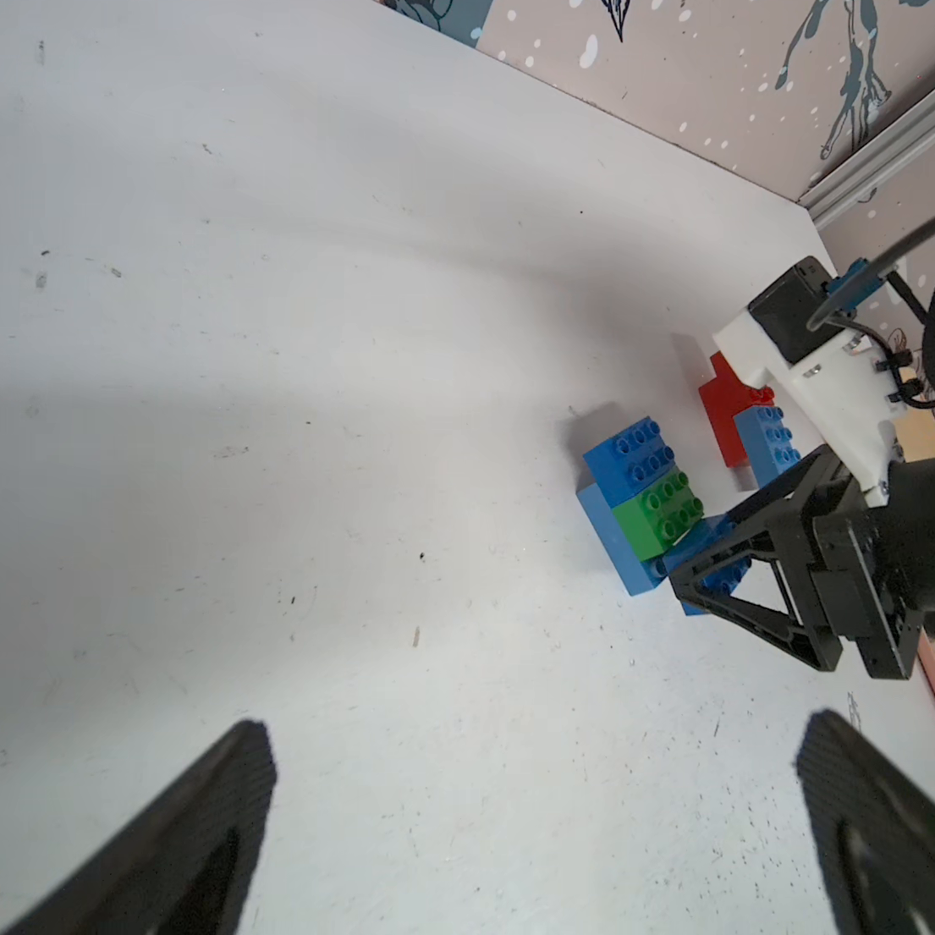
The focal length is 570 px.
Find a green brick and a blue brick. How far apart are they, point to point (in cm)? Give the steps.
Green brick: at (661, 514), depth ≈ 31.4 cm
Blue brick: at (632, 457), depth ≈ 32.1 cm
Difference across the image ≈ 3.2 cm
Depth difference = 32.1 - 31.4 = 0.7 cm
Straight-line distance = √(difference across the image² + depth difference²) = √(3.2² + 0.7²) = 3.3 cm
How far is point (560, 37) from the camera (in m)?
0.54
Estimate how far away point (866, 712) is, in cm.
41.0
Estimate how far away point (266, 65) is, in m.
0.34
